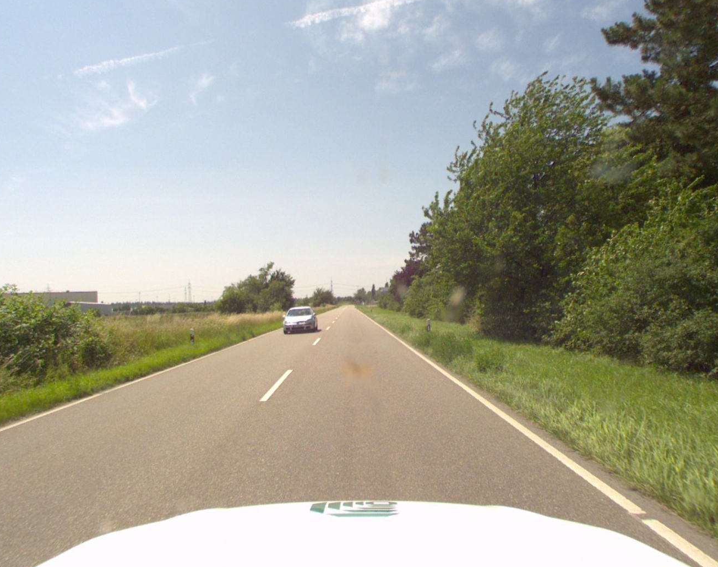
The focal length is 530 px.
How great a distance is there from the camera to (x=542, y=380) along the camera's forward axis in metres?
9.00

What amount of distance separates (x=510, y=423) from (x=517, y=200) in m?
15.8

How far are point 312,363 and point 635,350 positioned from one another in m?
7.92

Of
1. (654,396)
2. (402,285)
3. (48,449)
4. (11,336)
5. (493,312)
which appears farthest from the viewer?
(402,285)

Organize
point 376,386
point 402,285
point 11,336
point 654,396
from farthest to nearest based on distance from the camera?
1. point 402,285
2. point 11,336
3. point 376,386
4. point 654,396

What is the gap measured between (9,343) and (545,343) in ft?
53.3

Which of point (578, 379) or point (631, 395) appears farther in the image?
point (578, 379)

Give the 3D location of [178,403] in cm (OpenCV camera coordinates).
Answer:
(-302, 197, 876)

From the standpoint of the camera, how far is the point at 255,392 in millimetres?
9268

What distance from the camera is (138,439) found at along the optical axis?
20.6 feet

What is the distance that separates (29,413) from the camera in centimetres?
841

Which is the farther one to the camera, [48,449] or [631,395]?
[631,395]

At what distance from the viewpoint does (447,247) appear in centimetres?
2477

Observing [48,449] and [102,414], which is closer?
[48,449]

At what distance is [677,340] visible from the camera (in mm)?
10834

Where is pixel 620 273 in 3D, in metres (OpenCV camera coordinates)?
(6.63, -0.25, 13.75)

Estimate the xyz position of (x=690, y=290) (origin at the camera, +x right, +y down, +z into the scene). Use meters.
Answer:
(6.62, 0.15, 10.87)

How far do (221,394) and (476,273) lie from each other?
621 inches

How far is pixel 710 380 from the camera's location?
386 inches

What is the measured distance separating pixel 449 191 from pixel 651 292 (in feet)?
42.1

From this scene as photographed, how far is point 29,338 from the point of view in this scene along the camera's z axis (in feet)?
42.0

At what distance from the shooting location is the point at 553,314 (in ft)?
59.8

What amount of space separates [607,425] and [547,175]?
773 inches
